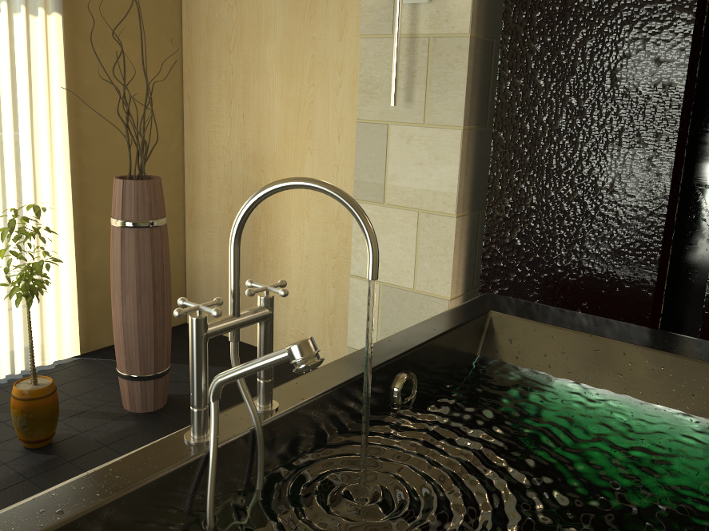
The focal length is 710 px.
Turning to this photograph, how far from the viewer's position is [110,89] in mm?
3405

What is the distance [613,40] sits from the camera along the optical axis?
212 centimetres

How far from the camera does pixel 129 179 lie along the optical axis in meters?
2.78

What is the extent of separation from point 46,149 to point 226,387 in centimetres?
135

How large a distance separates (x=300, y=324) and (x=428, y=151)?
132cm

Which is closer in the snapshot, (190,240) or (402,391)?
(402,391)

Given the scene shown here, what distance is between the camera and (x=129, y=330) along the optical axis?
9.32 ft

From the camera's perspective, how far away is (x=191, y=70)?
3685 millimetres

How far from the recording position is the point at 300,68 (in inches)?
128

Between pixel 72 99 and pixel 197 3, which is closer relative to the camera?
pixel 72 99

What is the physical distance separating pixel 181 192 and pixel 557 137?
226cm

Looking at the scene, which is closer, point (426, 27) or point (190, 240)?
point (426, 27)

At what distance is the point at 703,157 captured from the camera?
7.53 ft

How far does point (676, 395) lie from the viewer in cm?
171

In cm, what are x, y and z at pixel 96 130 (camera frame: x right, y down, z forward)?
(-124, -65, 338)

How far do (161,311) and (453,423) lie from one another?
5.40ft

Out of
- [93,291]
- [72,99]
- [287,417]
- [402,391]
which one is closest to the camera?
[287,417]

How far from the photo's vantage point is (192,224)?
3892 millimetres

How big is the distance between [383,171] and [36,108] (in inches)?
62.4

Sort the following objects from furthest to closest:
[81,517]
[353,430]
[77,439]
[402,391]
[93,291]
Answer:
[93,291] > [77,439] > [402,391] > [353,430] > [81,517]

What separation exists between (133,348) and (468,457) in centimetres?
182

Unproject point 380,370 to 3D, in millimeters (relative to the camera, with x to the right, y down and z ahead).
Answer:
(59, 236, 1604)

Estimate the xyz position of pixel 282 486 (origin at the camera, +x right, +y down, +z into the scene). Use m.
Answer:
(-0.13, 0.41, 1.31)
